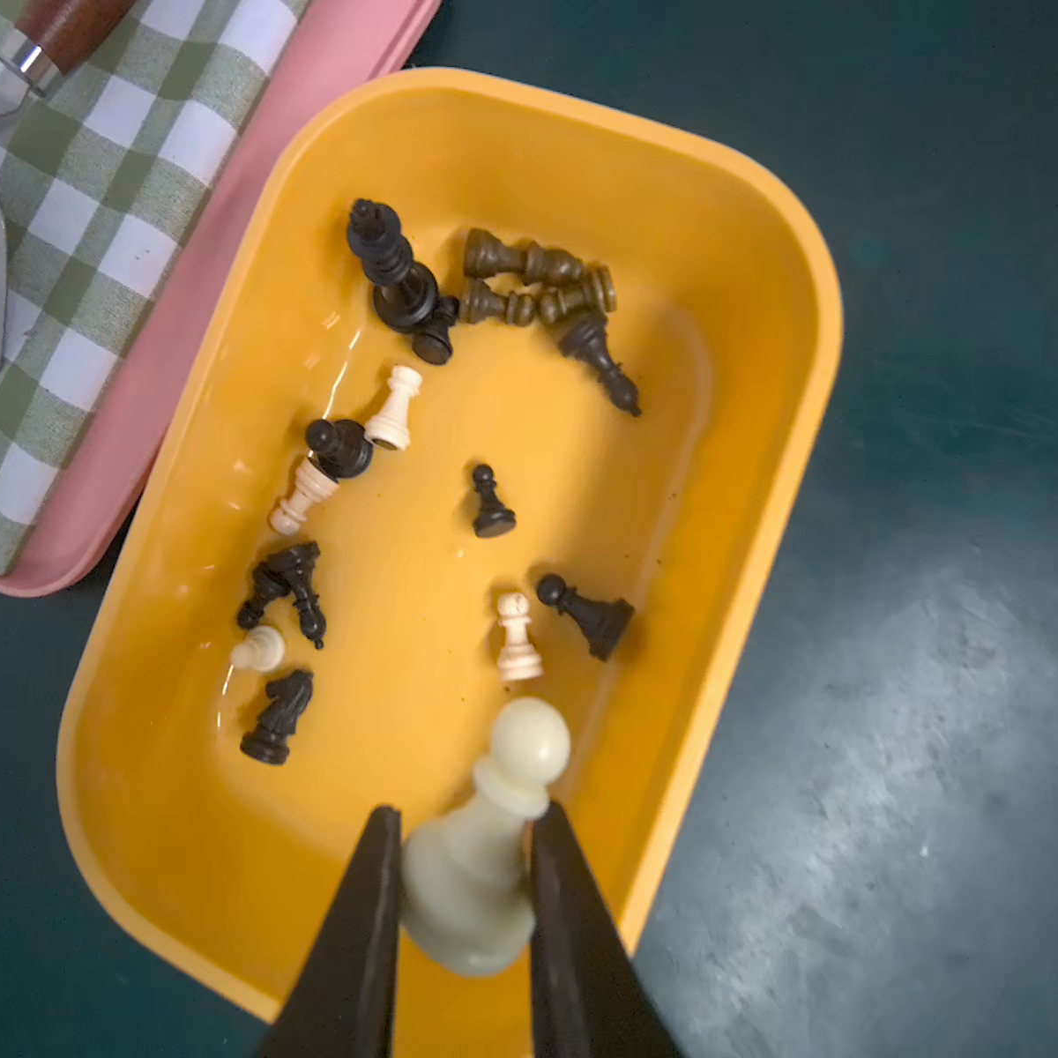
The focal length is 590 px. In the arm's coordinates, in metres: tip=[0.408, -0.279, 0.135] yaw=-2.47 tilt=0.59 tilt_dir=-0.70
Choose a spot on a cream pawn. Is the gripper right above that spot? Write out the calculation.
Cream pawn: at (470, 879)
Where the gripper would land: (461, 849)
Error right in the picture ≈ 0.002 m
Error up in the picture ≈ 0.000 m
Picture right, in the arm's axes = (cos(yaw), sin(yaw)) = (cos(-2.47), sin(-2.47)) = (-0.783, -0.622)
Picture up, in the arm's axes = (-sin(yaw), cos(yaw)) = (0.622, -0.783)
Move = error right × picture right + error up × picture up = 0.002 × (-0.783, -0.622) + 0.000 × (0.622, -0.783) = (-0.002, -0.001) m
Goal = tip + move = (0.408, -0.279) + (-0.002, -0.001) = (0.406, -0.280) m
Distance to move = √((-0.002)² + (-0.001)²) = 0.002 m
Lined up (within 0.02 m)? 0.002 < 0.02, so yes
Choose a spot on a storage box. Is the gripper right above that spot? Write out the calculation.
Storage box: at (803, 276)
Where the gripper would land: (461, 849)
Error right in the picture ≈ 0.082 m
Error up in the picture ≈ 0.113 m
Picture right, in the arm's axes = (cos(yaw), sin(yaw)) = (cos(-2.47), sin(-2.47)) = (-0.783, -0.622)
Picture up, in the arm's axes = (-sin(yaw), cos(yaw)) = (0.622, -0.783)
Move = error right × picture right + error up × picture up = 0.082 × (-0.783, -0.622) + 0.113 × (0.622, -0.783) = (0.006, -0.139) m
Goal = tip + move = (0.408, -0.279) + (0.006, -0.139) = (0.414, -0.418) m
Distance to move = √(0.006² + (-0.139)²) = 0.139 m
Lined up (within 0.02 m)? 0.139 ≥ 0.02, so no
